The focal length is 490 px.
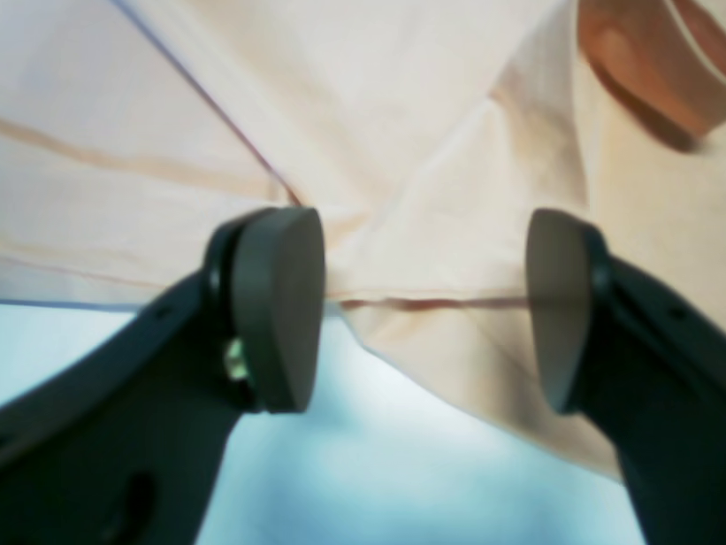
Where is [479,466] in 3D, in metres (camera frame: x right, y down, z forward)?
(0.043, 0.072, 0.175)

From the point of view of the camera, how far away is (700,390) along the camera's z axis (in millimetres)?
61

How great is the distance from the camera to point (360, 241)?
7.24 inches

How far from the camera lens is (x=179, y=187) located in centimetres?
20.7

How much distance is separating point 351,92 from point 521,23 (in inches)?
2.80

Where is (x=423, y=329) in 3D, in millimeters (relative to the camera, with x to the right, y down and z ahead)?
(23, 21, 181)

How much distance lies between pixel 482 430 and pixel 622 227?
0.297 feet

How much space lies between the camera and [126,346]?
7.3 cm

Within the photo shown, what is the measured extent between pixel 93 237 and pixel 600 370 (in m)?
0.200

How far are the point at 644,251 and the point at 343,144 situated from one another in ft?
0.394

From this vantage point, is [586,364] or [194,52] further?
[194,52]

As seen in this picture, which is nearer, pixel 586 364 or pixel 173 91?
pixel 586 364

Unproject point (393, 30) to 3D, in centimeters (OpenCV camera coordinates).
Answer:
(1.2, -9.6, 19.0)

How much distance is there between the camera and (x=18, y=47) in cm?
22.4

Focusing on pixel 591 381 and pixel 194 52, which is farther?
pixel 194 52

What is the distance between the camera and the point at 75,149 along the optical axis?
0.707 feet

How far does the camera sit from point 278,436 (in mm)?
193

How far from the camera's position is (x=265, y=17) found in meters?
0.201

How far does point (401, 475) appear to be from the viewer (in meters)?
0.181

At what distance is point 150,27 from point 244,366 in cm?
18.2

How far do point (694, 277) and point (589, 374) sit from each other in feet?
0.348
